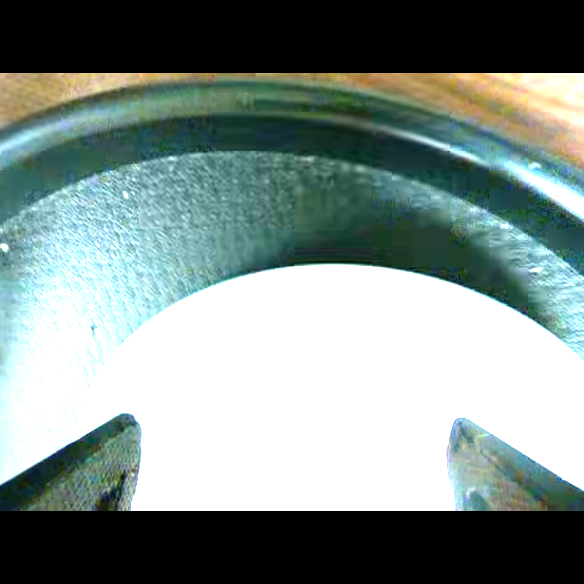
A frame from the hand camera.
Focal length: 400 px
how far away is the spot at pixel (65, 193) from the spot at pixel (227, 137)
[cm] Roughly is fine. 6 centimetres
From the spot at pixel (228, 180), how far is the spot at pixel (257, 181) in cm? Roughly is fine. 1 centimetre
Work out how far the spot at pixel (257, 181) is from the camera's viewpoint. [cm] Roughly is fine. 12 centimetres
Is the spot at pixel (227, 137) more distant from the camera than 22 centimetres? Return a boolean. False
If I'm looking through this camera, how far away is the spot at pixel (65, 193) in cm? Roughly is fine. 13 centimetres
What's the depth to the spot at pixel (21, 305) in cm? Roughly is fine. 14 centimetres
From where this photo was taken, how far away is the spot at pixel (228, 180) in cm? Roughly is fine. 12 centimetres
